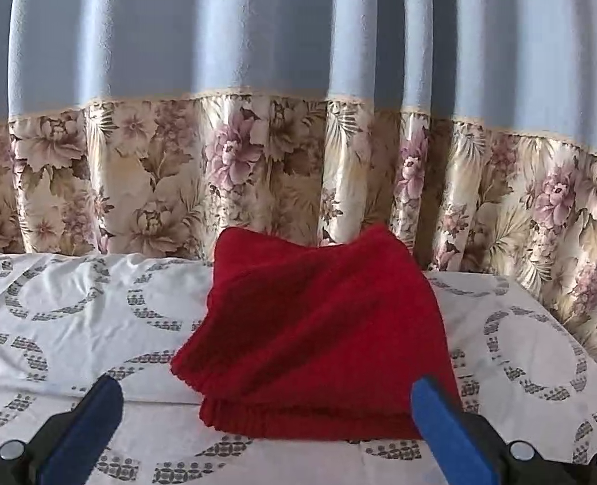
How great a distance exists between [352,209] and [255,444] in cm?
42.2

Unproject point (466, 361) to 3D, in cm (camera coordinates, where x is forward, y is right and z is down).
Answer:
(32.1, 17.7, 11.8)

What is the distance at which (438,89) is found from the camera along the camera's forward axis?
0.54 m

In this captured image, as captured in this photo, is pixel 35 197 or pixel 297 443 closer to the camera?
pixel 297 443

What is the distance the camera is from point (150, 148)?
577 millimetres

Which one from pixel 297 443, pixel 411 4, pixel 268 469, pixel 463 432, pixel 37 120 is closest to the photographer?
pixel 463 432

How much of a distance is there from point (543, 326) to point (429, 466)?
0.30 meters

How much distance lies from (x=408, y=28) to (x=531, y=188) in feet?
1.15

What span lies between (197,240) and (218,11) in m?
0.43

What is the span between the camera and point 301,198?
69.5 centimetres

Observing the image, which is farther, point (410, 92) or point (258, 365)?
point (410, 92)

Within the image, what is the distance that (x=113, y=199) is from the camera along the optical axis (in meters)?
0.55

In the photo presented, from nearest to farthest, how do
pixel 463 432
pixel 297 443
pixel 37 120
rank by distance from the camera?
pixel 463 432 → pixel 297 443 → pixel 37 120

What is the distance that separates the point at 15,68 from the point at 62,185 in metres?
0.28

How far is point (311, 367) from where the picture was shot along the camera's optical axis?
0.23 meters

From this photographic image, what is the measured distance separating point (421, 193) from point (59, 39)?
29.28 inches

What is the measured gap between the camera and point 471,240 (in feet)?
2.24

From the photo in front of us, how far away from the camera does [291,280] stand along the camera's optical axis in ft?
0.97

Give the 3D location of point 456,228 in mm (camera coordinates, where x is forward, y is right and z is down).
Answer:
(600, 290, -31)

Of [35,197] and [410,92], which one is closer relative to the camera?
[410,92]

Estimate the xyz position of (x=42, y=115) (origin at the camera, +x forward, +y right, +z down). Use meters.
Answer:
(0.539, -0.503, -0.272)

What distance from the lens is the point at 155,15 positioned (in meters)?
0.48

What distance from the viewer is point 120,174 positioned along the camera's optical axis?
0.54 metres
